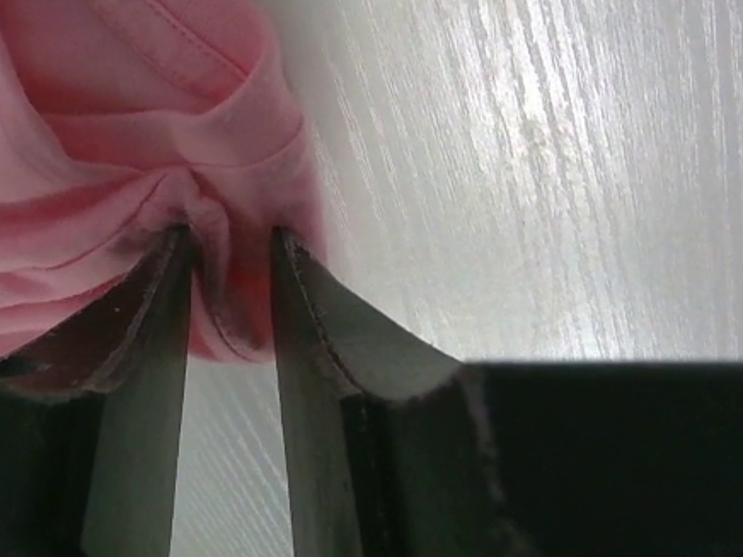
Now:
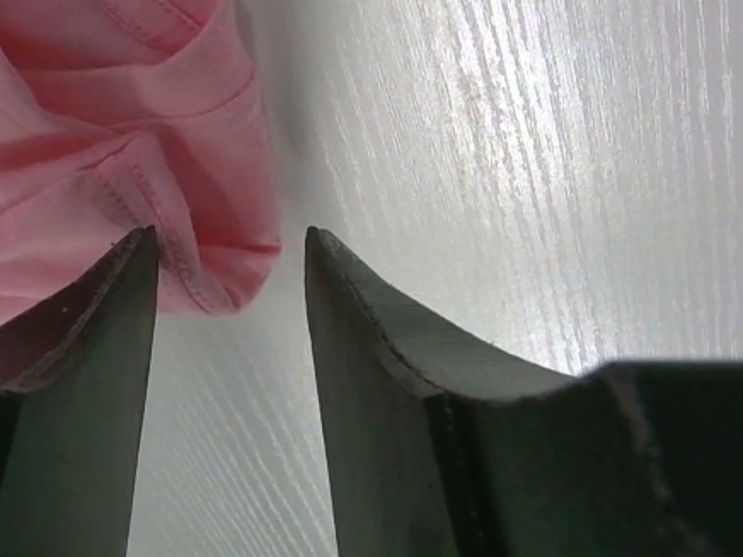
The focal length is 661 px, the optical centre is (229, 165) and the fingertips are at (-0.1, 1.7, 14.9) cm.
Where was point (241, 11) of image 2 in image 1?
[283, 52]
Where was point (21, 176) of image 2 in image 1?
[48, 225]
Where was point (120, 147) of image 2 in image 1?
[155, 195]
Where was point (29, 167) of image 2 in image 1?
[57, 216]
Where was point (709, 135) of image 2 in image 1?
out of view
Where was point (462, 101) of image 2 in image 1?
[525, 148]
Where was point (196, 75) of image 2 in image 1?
[241, 126]
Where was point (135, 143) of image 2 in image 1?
[171, 192]
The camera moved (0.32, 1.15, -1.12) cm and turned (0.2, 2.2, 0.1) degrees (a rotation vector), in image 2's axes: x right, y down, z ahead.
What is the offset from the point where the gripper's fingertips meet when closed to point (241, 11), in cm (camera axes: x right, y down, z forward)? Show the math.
Same point in image 1: (283, 52)
Lens distortion: small
Without the rotation = (283, 52) rotated by (-0.2, -2.2, -0.1) degrees = (257, 55)
Parallax in y = 55 - 11 = 44 px
Pixels from centre = 55 - 165 = -110 px
Depth = (focal length × move down - pixels from centre × move ahead) / parallax = (661 × 1.15 - (-110) × (-1.12)) / 44 = (760.15 - 123.2) / 44 = 636.95 / 44 = 14.5 cm
Right of the camera = (x - centre x) × depth / focal length = (241 - 229) × 14.5 / 661 = 0.3 cm
Down from the camera = (y - centre y) × depth / focal length = (11 - 165) × 14.5 / 661 = -3.4 cm
From the fingertips = (right, down, depth) - fingertips = (0.3, -3.4, 14.5) - (-0.1, 1.7, 14.9) = (0.4, -5.1, -0.4) cm
Between the fingers? no
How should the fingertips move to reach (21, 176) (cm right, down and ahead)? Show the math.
Same point in image 1: (48, 225)
Lens distortion: small
Without the rotation = (48, 225) rotated by (-0.2, -2.2, -0.1) degrees = (20, 228)
Parallax in y = 228 - 176 = 52 px
Pixels from centre = 228 - 165 = 63 px
Depth = (focal length × move down - pixels from centre × move ahead) / parallax = (661 × 1.15 - 63 × (-1.12)) / 52 = (760.15 - (-70.56)) / 52 = 830.71 / 52 = 16.0 cm
Right of the camera = (x - centre x) × depth / focal length = (21 - 229) × 16.0 / 661 = -5.0 cm
Down from the camera = (y - centre y) × depth / focal length = (176 - 165) × 16.0 / 661 = 0.3 cm
From the fingertips = (right, down, depth) - fingertips = (-5.0, 0.3, 16.0) - (-0.1, 1.7, 14.9) = (-4.9, -1.4, 1.1) cm
Between the fingers? no
